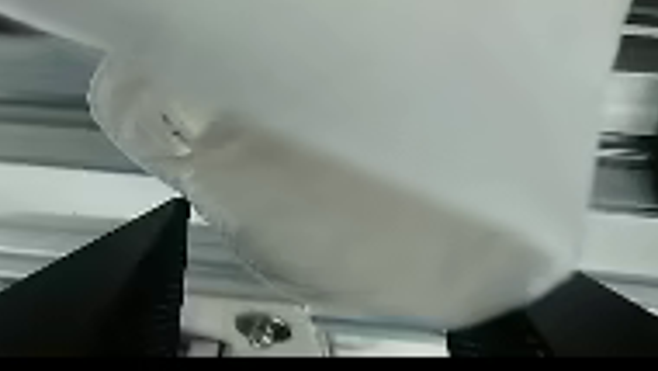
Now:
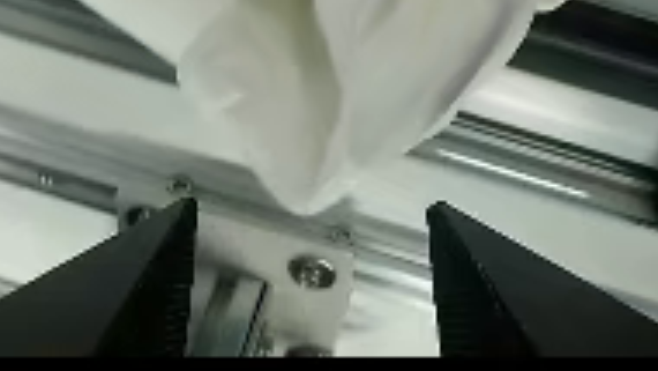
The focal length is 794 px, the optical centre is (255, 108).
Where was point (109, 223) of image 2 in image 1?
hidden
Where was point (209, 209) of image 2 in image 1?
hidden
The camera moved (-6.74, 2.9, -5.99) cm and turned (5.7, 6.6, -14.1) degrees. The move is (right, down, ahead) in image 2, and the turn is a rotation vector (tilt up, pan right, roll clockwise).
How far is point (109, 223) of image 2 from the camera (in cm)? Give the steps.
Same point in image 1: hidden, so can't triangulate
Depth by eye ≈ 35.9 cm
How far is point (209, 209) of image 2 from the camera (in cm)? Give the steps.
Same point in image 1: hidden, so can't triangulate
Depth by eye ≈ 32.0 cm
